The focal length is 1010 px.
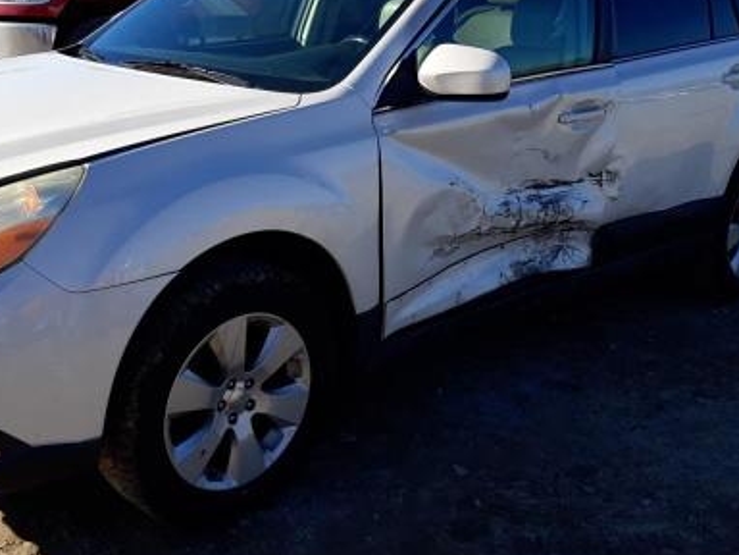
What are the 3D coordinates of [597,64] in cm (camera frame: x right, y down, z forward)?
(88, -82, 393)

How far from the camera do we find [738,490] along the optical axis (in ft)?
11.0

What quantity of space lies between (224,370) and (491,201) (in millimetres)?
1199

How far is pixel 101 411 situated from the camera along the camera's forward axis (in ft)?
8.20

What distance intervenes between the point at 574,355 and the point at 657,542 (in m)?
1.40

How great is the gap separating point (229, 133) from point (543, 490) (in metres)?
1.52

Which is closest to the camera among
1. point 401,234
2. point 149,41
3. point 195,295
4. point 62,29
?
point 195,295

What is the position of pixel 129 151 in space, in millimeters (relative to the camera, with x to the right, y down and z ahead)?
(-626, -329, 2579)

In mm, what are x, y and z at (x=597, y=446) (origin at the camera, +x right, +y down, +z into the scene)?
(786, 581, 3582)

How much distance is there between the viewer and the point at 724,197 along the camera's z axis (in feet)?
15.5

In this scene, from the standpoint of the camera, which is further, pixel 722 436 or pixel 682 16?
pixel 682 16

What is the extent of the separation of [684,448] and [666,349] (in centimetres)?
93

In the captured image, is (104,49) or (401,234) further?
(104,49)

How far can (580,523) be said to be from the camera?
10.2 ft

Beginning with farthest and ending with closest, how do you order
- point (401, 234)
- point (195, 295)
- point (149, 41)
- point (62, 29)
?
1. point (62, 29)
2. point (149, 41)
3. point (401, 234)
4. point (195, 295)

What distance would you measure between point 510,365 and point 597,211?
0.73 meters

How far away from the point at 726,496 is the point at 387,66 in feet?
5.68

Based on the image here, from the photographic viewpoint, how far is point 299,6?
365 centimetres

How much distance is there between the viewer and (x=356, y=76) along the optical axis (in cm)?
311

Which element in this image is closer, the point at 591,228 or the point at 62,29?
the point at 591,228

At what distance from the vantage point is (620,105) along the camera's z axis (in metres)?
3.97

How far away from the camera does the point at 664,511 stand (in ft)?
10.5

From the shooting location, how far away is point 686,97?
430 centimetres
